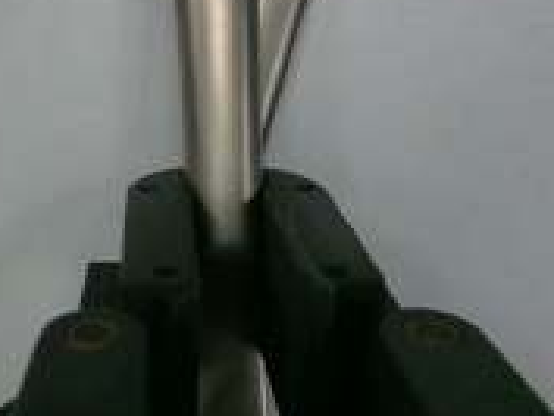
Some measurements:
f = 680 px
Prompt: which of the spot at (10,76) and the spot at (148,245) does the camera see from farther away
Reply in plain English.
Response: Out of the spot at (10,76) and the spot at (148,245), the one further from the camera is the spot at (10,76).

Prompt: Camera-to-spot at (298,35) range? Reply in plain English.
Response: The camera is separated from the spot at (298,35) by 111 mm.

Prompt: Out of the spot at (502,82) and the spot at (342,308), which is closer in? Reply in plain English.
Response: Between the spot at (502,82) and the spot at (342,308), the one closer to the camera is the spot at (342,308).

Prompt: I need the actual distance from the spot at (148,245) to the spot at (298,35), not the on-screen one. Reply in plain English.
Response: Measured in 3D, the distance from the spot at (148,245) to the spot at (298,35) is 50 mm.

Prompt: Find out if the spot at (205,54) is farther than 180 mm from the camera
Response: no

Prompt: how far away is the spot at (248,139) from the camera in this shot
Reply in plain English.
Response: The distance from the camera to the spot at (248,139) comes out to 92 mm.

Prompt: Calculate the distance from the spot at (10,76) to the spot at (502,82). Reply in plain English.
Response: The direct distance between the spot at (10,76) and the spot at (502,82) works out to 81 mm.

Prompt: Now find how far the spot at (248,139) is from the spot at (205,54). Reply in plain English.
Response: Measured point to point, the spot at (205,54) and the spot at (248,139) are 13 mm apart.

